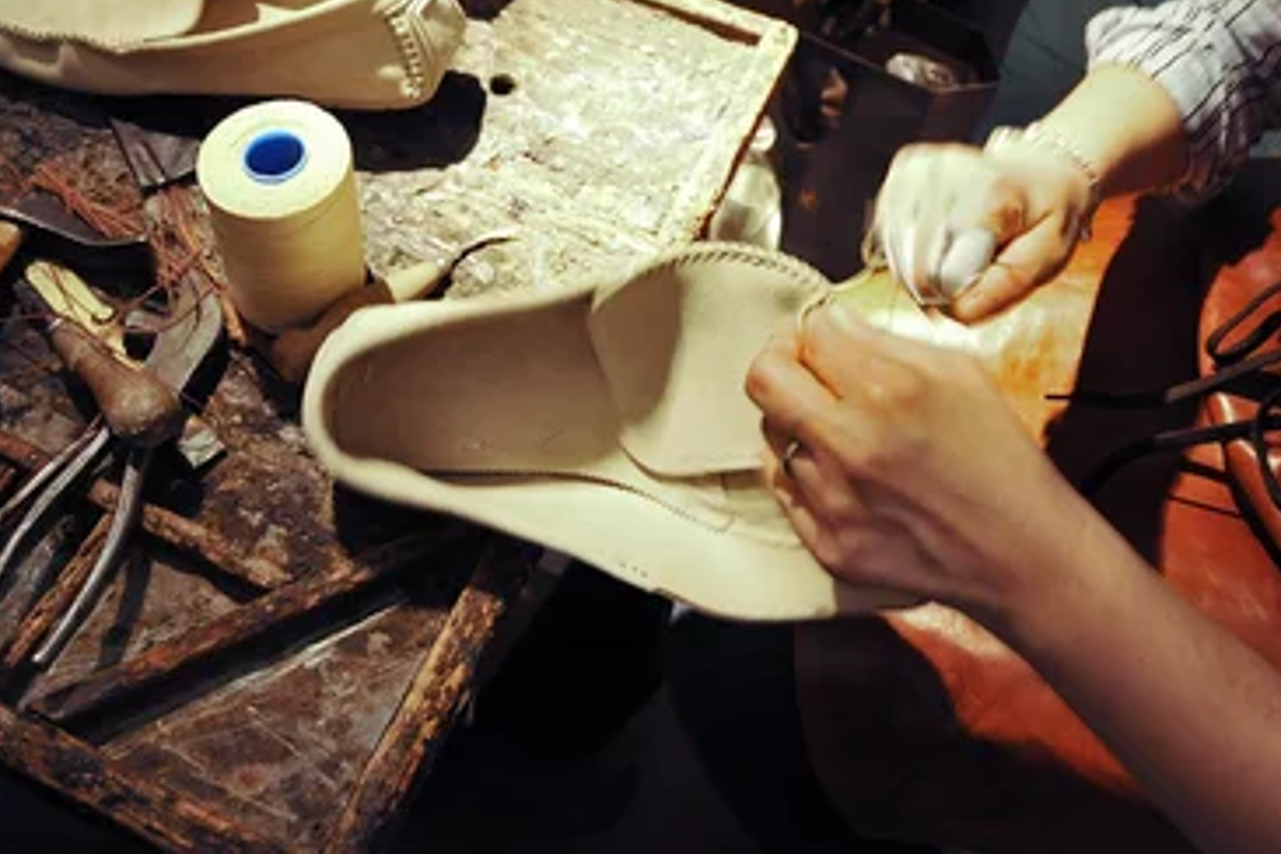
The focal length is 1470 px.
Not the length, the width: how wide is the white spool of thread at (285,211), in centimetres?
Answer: About 6.7 cm, judging by the image.
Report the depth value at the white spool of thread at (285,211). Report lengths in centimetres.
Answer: It's about 63.5 cm away.
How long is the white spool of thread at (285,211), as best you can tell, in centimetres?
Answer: I'd say 10.1 cm.
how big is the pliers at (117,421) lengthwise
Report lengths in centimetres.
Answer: Maybe 18.9 cm.
